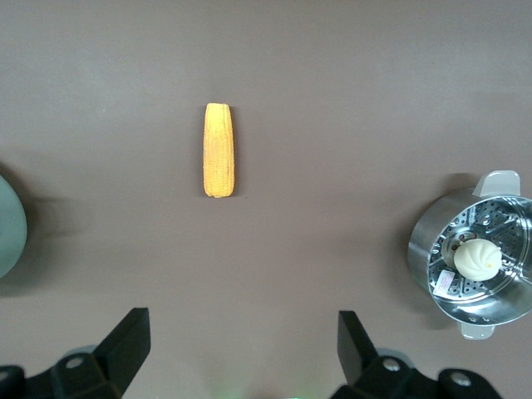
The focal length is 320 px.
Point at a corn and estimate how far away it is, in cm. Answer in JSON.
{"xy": [219, 150], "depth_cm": 51.9}
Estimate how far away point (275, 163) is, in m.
0.569
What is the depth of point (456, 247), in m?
0.575
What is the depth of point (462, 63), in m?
0.540
